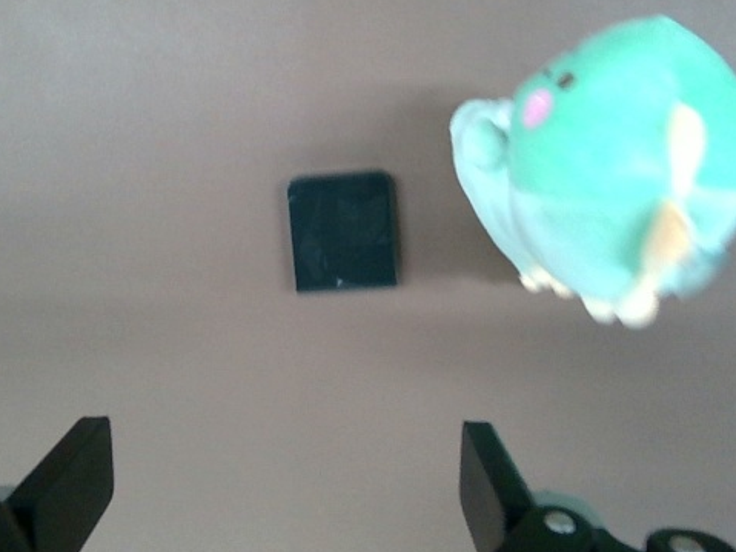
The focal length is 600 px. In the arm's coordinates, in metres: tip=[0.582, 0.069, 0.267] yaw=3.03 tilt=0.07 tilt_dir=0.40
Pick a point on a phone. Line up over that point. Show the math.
Phone: pixel (343, 232)
Spot straight below the gripper: (334, 248)
Gap right in the image ≈ 0.007 m
Gap up in the image ≈ 0.012 m
Image right, in the arm's axes = (cos(yaw), sin(yaw)) = (cos(3.03), sin(3.03)) = (-0.994, 0.111)
Image up, in the arm's axes = (-sin(yaw), cos(yaw)) = (-0.111, -0.994)
Move = gap right * image right + gap up * image up = 0.007 * (-0.994, 0.111) + 0.012 * (-0.111, -0.994) = (-0.008, -0.011) m
Target = tip + move = (0.582, 0.069) + (-0.008, -0.011) = (0.574, 0.058) m
Length of the move = sqrt((-0.008)^2 + (-0.011)^2) = 0.014 m
Lined up already (within 0.02 m)? 0.014 < 0.02, so yes
